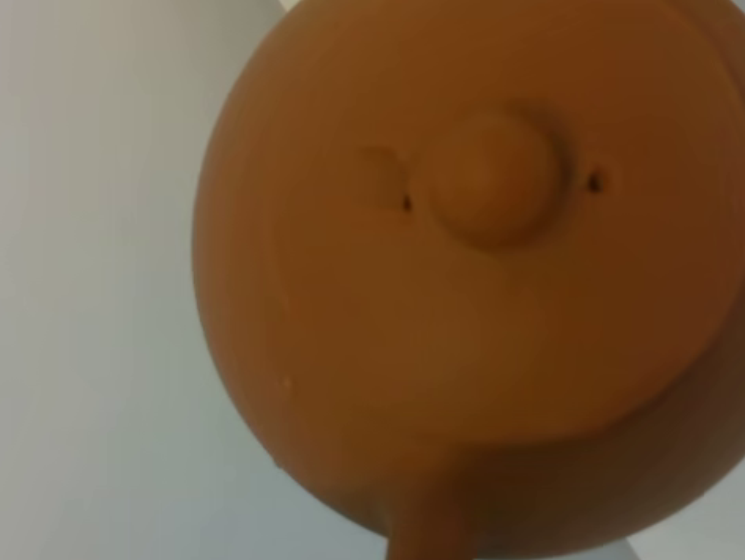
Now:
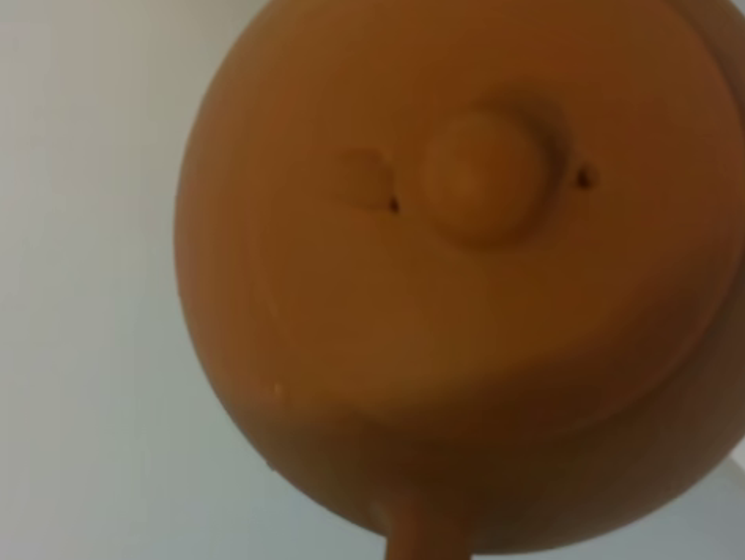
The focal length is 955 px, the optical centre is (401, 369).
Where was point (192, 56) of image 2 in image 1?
[163, 40]
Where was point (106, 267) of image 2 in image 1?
[32, 232]
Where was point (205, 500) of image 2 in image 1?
[90, 488]
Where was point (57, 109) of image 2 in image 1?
[12, 63]
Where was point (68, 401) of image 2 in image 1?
out of view
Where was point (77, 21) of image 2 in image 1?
out of view
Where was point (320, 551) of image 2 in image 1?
[200, 558]
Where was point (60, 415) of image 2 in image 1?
out of view
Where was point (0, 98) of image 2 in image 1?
out of view
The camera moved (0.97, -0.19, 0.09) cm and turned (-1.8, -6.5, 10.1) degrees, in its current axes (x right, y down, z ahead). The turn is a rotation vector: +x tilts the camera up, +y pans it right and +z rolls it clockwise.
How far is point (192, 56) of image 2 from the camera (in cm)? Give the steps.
In image 1: (163, 40)
Lens distortion: small
With the camera's turn undone = (163, 40) rotated by (1.8, 6.5, -10.1) degrees = (218, 52)
Parallax in x = 218 − 192 = 26 px
Pixels from centre = 218 − 401 = -183 px
Depth = (focal length × move right − pixels from centre × move ahead) / parallax = (955 × 0.97 − (-183) × 0.09) / 26 = (926.35 − (-16.47)) / 26 = 942.82 / 26 = 36.3 cm
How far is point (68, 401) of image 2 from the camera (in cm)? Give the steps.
In image 1: out of view, so can't triangulate
Depth ≈ 37.2 cm
